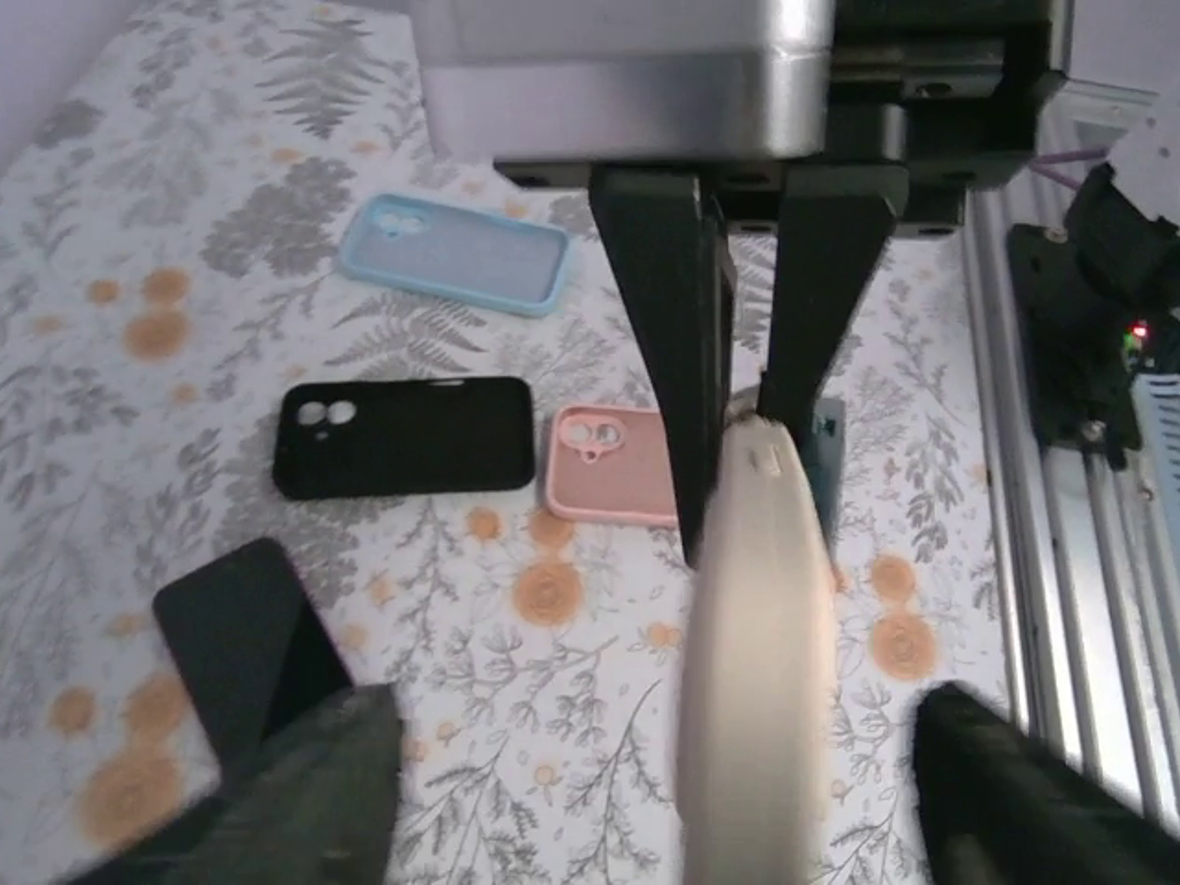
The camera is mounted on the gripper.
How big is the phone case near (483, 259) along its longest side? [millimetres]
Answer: About 156 millimetres.
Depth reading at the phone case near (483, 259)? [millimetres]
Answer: About 561 millimetres.
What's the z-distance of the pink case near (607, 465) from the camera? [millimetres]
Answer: About 490 millimetres.
